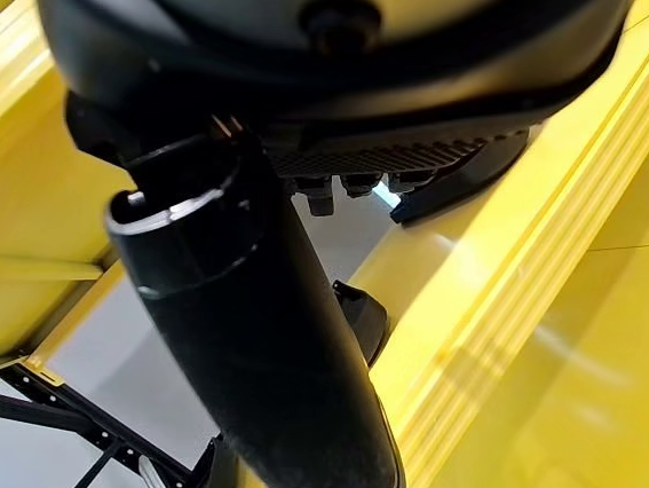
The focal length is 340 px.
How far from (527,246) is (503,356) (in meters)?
0.091

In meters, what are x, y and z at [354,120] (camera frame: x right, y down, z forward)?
(0.005, -0.019, 0.055)

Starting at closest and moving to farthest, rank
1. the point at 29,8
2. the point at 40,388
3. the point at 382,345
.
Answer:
the point at 29,8
the point at 382,345
the point at 40,388

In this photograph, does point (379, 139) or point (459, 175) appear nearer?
point (379, 139)

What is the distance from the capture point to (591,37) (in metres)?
0.051

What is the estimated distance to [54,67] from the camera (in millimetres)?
238

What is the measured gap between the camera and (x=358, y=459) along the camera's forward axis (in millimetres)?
70

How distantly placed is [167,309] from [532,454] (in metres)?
0.582

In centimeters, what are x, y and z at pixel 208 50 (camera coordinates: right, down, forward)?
(-1.5, -2.5, 4.6)

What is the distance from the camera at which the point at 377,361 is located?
13.85 inches

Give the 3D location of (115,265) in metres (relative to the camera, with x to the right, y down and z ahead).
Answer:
(-0.367, 0.038, 0.599)

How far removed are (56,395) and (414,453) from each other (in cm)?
63.5

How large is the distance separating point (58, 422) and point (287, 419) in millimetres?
714

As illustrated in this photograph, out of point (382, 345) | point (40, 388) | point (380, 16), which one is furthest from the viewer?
point (40, 388)

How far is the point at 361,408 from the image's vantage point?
69 millimetres

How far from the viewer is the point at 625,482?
1.204 feet

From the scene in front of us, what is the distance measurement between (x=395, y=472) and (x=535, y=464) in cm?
51.2

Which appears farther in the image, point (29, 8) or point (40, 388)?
point (40, 388)

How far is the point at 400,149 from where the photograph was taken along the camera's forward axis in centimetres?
6.5

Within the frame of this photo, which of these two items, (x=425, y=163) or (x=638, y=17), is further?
(x=638, y=17)

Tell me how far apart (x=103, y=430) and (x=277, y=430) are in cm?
73.7

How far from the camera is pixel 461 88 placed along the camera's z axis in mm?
52

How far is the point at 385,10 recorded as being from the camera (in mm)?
44
